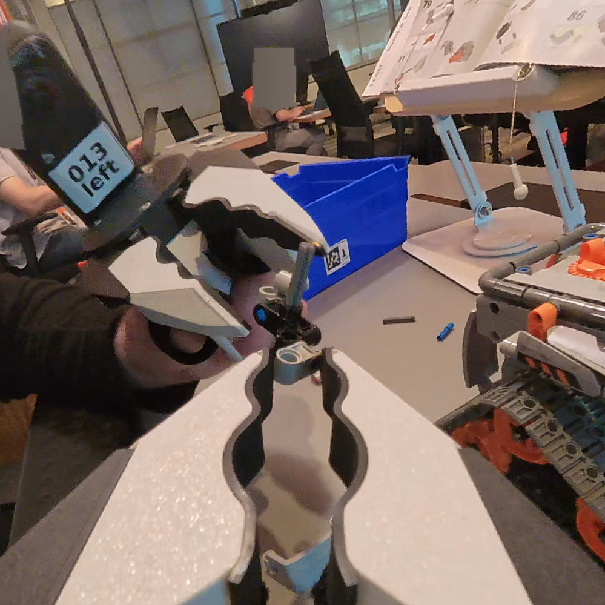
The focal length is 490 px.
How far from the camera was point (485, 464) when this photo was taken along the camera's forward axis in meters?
0.087

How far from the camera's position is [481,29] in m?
0.512

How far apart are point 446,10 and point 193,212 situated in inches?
19.18

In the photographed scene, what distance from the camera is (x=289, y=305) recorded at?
0.152 metres

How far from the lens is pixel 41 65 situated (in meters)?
0.237

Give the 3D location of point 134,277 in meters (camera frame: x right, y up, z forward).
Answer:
(-0.074, 0.007, 0.220)

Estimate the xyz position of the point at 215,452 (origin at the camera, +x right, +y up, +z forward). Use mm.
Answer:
(-17, -30, 88)

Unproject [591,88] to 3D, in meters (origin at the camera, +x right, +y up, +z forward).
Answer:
(0.206, 0.142, 0.389)

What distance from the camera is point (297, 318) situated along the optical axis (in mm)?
150

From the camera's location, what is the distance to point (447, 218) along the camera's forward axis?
28.58 inches

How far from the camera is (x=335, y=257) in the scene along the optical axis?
1.979ft

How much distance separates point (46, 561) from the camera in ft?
0.211

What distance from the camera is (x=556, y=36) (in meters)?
0.415
